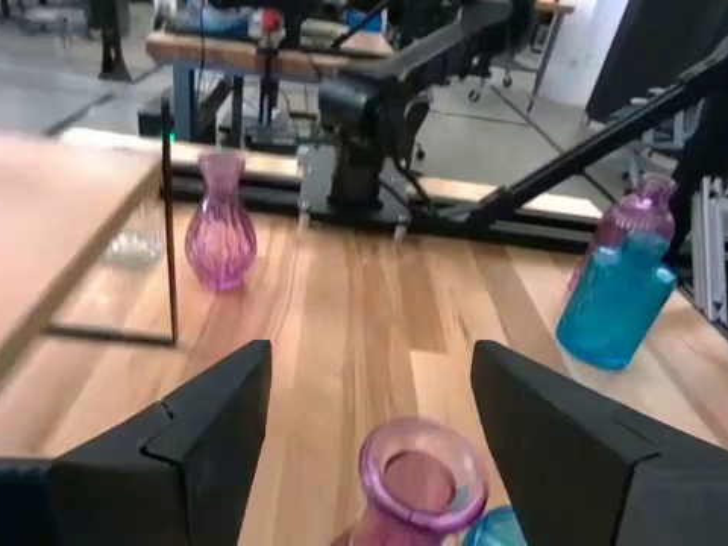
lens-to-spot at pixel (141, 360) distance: 33.6 centimeters
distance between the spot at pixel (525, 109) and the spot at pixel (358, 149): 505.3 centimeters
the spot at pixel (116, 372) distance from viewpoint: 32.3 centimeters
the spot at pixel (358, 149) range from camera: 51.9 centimeters
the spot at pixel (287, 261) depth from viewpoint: 47.8 centimeters
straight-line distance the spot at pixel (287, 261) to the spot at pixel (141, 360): 17.9 centimeters
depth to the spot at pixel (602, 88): 450.3 centimeters
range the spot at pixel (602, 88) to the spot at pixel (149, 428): 520.6 centimeters
